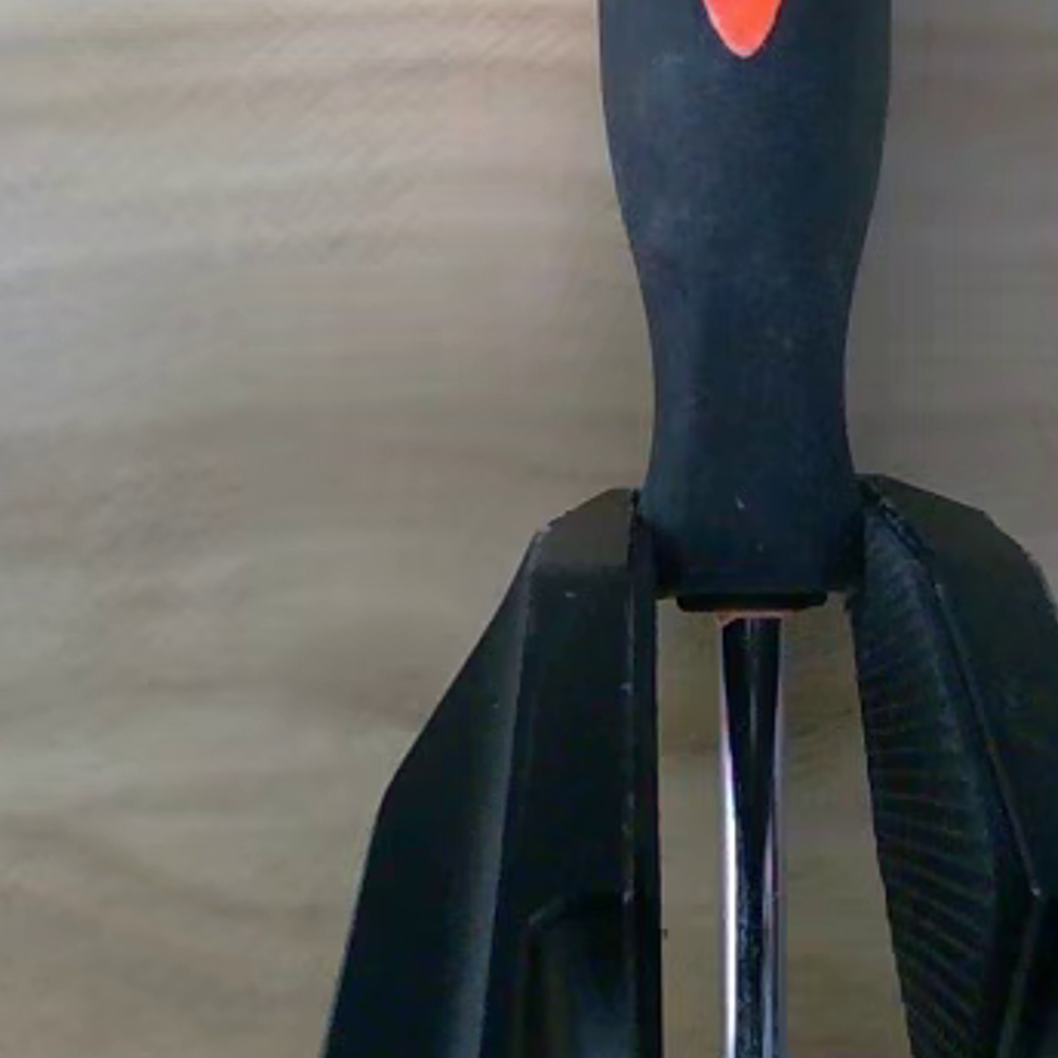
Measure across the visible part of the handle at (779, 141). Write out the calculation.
Real span ≈ 2.0 cm
Edges: (610, 141), (881, 141)
Span in the image = 881 − 610 = 271 px
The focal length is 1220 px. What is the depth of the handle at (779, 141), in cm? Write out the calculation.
Distance from the camera = focal length × real span ÷ span in the image = 1220 × 2.0 ÷ 271 = 9.0 cm
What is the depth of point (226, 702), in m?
0.106
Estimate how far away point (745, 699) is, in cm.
9.6
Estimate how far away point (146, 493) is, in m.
0.109
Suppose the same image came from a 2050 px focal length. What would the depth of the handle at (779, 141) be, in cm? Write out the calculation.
Distance from the camera = focal length × real span ÷ span in the image = 2050 × 2.0 ÷ 271 = 15.1 cm
